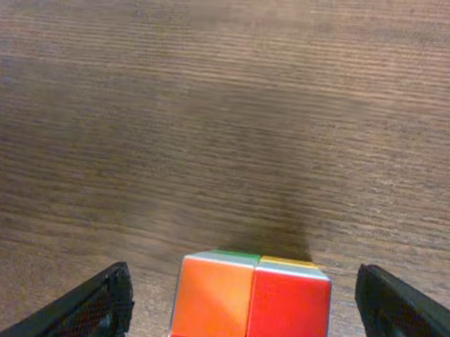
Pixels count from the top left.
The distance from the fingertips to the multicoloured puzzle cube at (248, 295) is 5 mm.
